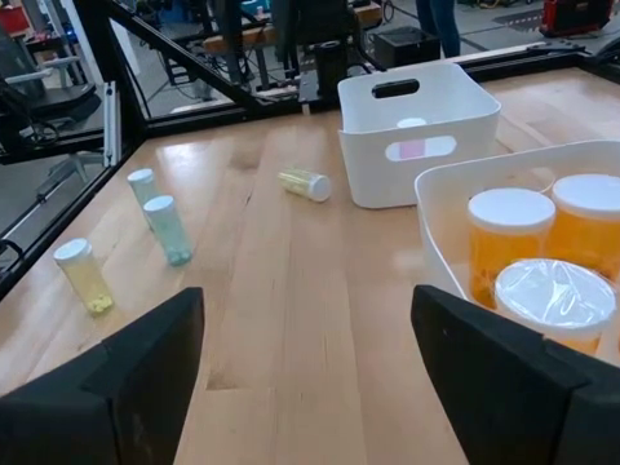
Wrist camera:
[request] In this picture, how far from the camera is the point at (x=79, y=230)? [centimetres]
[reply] Approx. 47.8 cm
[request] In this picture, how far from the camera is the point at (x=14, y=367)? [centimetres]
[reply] Approx. 29.9 cm
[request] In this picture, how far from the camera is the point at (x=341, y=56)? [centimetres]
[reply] Approx. 64.7 cm
